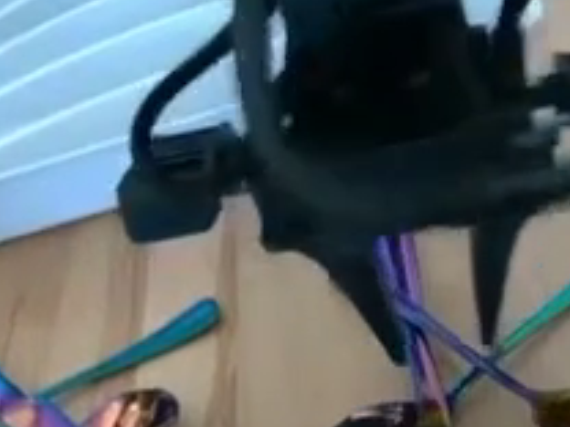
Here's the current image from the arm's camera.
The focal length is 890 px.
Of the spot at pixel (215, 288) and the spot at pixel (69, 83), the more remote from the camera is the spot at pixel (69, 83).
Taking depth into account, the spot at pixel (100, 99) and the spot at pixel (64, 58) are seven centimetres apart.
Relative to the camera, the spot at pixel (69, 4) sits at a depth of sixty-five centimetres.
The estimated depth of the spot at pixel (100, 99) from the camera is fifty-one centimetres.
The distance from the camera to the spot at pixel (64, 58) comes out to fifty-seven centimetres.
